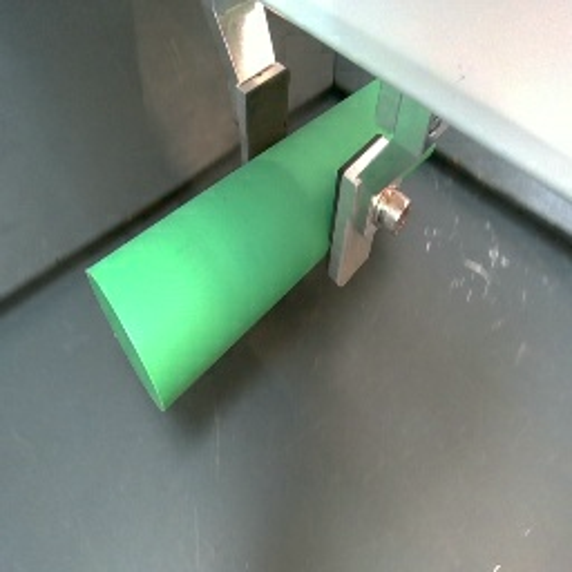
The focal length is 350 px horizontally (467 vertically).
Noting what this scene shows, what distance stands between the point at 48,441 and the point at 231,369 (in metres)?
0.07

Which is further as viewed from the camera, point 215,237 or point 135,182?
point 135,182

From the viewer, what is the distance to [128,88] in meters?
0.17

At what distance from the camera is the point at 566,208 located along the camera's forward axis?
17.9 centimetres

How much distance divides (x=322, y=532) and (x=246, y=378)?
1.99 inches

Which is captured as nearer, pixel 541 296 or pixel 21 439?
pixel 21 439

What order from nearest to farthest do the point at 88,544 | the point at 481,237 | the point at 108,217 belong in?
the point at 88,544 < the point at 108,217 < the point at 481,237

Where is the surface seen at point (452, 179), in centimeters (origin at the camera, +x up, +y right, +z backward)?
(5.0, 10.6, -21.3)

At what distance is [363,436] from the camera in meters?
0.13

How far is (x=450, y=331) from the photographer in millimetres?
157

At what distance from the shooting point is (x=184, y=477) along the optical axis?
12.2 cm

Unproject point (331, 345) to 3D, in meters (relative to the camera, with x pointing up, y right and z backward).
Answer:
(-0.018, 0.023, -0.151)

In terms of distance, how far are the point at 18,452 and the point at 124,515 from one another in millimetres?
44

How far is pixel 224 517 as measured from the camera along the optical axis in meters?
0.12

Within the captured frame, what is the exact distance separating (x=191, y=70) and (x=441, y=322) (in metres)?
0.16

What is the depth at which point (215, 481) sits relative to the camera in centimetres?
12.2

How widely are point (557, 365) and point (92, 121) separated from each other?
0.740ft

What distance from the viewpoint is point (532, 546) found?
11.6 centimetres

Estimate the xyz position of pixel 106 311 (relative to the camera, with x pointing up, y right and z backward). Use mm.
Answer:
(-6, -60, -121)

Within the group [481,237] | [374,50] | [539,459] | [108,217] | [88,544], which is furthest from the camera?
[481,237]

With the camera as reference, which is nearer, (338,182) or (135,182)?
(338,182)

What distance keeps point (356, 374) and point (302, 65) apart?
16.4 cm

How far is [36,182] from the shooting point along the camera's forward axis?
151 mm
